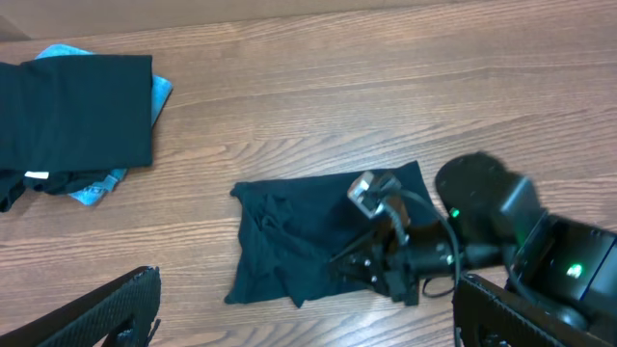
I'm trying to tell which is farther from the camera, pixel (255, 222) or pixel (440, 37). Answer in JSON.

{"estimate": "pixel (440, 37)"}

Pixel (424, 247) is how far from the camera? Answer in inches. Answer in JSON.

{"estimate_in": 12.4}

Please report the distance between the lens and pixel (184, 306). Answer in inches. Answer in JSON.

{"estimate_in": 17.9}

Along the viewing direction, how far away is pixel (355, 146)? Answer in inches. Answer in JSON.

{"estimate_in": 20.7}

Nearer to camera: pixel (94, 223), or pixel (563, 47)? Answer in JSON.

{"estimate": "pixel (94, 223)"}

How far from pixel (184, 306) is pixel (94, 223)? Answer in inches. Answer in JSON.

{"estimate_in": 7.7}

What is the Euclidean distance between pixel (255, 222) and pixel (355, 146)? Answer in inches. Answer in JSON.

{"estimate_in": 8.0}

